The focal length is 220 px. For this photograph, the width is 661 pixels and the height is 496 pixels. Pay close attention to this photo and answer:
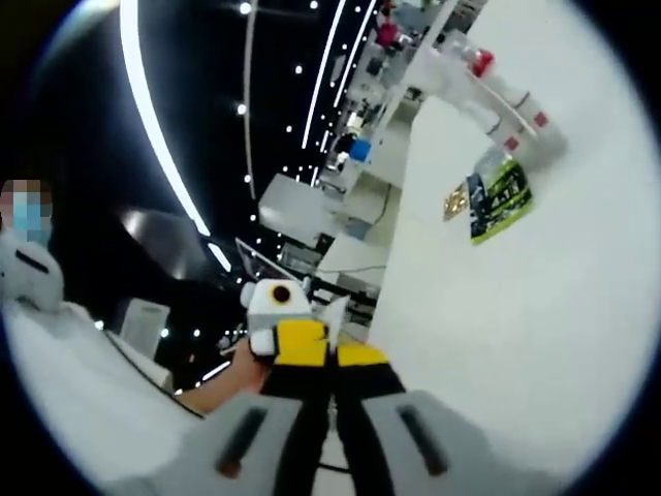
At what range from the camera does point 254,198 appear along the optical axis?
448.6 centimetres

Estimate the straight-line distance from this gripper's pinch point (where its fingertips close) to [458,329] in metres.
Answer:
0.179

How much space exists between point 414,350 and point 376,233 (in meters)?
3.441

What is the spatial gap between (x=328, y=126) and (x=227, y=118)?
10.636 feet

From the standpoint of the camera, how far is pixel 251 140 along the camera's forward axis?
10.926ft

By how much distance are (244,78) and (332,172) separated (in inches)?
130.69

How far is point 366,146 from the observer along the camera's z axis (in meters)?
2.842

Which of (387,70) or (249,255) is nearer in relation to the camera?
(249,255)

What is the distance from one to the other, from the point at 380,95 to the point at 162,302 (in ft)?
19.369

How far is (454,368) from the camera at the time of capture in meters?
0.190

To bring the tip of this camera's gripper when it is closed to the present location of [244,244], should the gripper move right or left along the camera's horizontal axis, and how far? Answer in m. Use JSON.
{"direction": "left", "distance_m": 0.272}

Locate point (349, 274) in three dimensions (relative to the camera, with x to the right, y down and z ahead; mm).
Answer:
(166, 273, 2018)

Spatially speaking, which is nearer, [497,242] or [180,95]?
[497,242]

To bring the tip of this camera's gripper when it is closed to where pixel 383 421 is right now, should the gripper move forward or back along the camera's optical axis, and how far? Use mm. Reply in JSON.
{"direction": "back", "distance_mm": 78}

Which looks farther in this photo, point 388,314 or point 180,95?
point 180,95

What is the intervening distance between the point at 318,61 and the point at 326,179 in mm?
2952

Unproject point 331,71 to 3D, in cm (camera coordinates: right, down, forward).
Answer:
(-2.1, -427.6, 407.4)

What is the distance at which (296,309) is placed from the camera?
0.244 metres

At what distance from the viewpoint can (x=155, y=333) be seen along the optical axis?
2020mm

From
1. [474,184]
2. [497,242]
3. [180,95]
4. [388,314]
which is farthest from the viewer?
[180,95]

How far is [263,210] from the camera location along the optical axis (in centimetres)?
458.0

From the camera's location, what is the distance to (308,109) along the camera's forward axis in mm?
4359

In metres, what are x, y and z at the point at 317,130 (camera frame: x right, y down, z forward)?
(-0.377, -3.024, 5.148)

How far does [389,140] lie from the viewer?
2354 mm

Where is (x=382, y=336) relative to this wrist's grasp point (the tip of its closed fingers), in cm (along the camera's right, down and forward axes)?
(9.5, 13.5, 28.8)

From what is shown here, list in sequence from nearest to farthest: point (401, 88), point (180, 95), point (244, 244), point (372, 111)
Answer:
1. point (244, 244)
2. point (180, 95)
3. point (401, 88)
4. point (372, 111)

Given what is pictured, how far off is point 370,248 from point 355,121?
3.795 m
